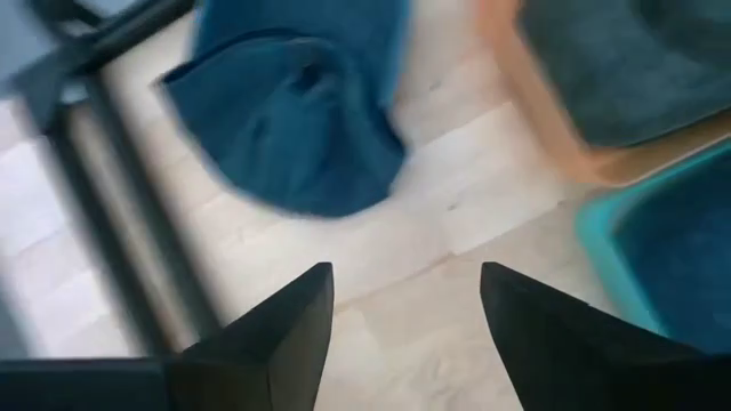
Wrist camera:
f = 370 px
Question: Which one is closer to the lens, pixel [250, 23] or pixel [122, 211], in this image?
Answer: Pixel [250, 23]

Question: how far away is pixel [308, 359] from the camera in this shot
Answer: 8.1 cm

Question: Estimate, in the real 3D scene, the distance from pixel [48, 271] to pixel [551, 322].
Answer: 46.4 cm

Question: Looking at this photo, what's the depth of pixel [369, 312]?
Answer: 32.7 cm

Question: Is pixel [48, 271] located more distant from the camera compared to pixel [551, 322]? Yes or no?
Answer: Yes

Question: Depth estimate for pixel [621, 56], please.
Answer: 25.2 cm

